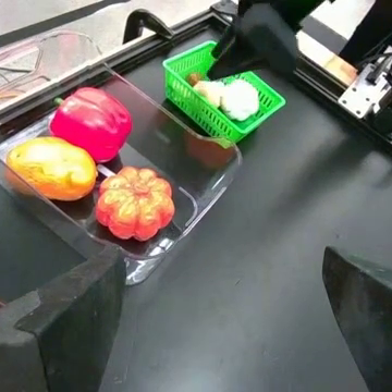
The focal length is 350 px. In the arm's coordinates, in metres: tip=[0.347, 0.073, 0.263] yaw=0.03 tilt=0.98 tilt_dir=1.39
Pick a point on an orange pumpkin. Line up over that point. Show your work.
Orange pumpkin: pixel (134, 204)
Going straight down, the gripper lands at: (119, 378)
Error right in the picture ~ -0.011 m (measured in the arm's xy plane; from this camera angle, the point appears right of the landing spot)
Error up in the picture ~ 0.148 m
Picture right, in the arm's axes = (cos(yaw), sin(yaw)) = (cos(0.03), sin(0.03)) = (1.000, 0.030)
Picture up, in the arm's axes = (-sin(yaw), cos(yaw)) = (-0.030, 1.000)
Move = error right * picture right + error up * picture up = -0.011 * (1.000, 0.030) + 0.148 * (-0.030, 1.000) = (-0.015, 0.148) m
New position = tip + move = (0.347, 0.073) + (-0.015, 0.148) = (0.332, 0.221) m
Distance to move = sqrt((-0.015)**2 + 0.148**2) = 0.149 m
Already lined up (within 0.02 m)? 0.149 >= 0.02, so no
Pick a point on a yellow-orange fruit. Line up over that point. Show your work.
Yellow-orange fruit: pixel (52, 167)
Going straight down, the gripper lands at: (119, 378)
Error right in the picture ~ -0.095 m
Error up in the picture ~ 0.177 m
Picture right, in the arm's axes = (cos(yaw), sin(yaw)) = (cos(0.03), sin(0.03)) = (1.000, 0.030)
Picture up, in the arm's axes = (-sin(yaw), cos(yaw)) = (-0.030, 1.000)
Move = error right * picture right + error up * picture up = -0.095 * (1.000, 0.030) + 0.177 * (-0.030, 1.000) = (-0.100, 0.174) m
New position = tip + move = (0.347, 0.073) + (-0.100, 0.174) = (0.247, 0.247) m
Distance to move = sqrt((-0.100)**2 + 0.174**2) = 0.201 m
Already lined up (within 0.02 m)? 0.201 >= 0.02, so no
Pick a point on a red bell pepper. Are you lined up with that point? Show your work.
Red bell pepper: pixel (93, 123)
Going straight down, the gripper lands at: (119, 378)
Error right in the picture ~ -0.065 m
Error up in the picture ~ 0.235 m
Picture right, in the arm's axes = (cos(yaw), sin(yaw)) = (cos(0.03), sin(0.03)) = (1.000, 0.030)
Picture up, in the arm's axes = (-sin(yaw), cos(yaw)) = (-0.030, 1.000)
Move = error right * picture right + error up * picture up = -0.065 * (1.000, 0.030) + 0.235 * (-0.030, 1.000) = (-0.072, 0.233) m
New position = tip + move = (0.347, 0.073) + (-0.072, 0.233) = (0.275, 0.306) m
Distance to move = sqrt((-0.072)**2 + 0.233**2) = 0.244 m
Lined up (within 0.02 m)? 0.244 >= 0.02, so no
